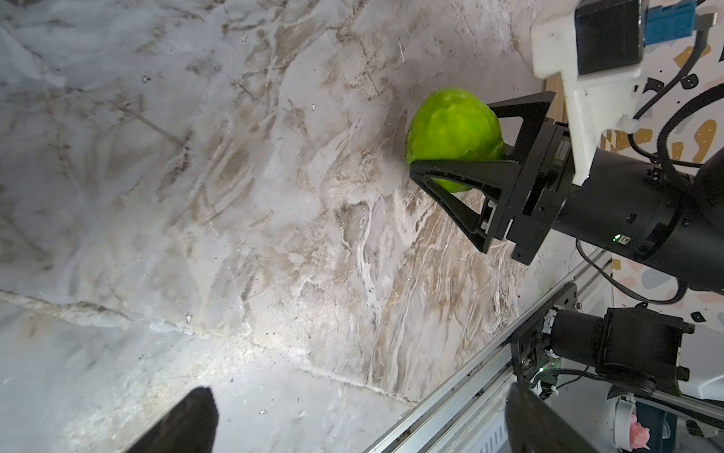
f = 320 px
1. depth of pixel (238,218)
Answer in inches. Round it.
8
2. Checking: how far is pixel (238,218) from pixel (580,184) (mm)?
210
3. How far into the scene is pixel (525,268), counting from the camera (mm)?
441
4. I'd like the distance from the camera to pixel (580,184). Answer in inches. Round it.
8
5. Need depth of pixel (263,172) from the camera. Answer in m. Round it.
0.21
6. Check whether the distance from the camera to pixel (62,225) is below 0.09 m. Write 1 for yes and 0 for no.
0
